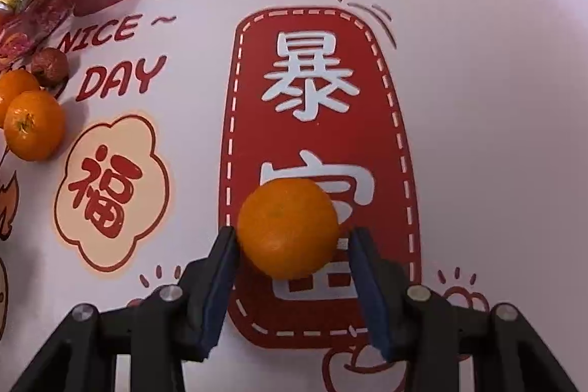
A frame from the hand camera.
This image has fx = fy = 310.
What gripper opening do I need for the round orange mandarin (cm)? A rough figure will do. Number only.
4

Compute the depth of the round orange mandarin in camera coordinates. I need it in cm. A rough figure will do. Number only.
10

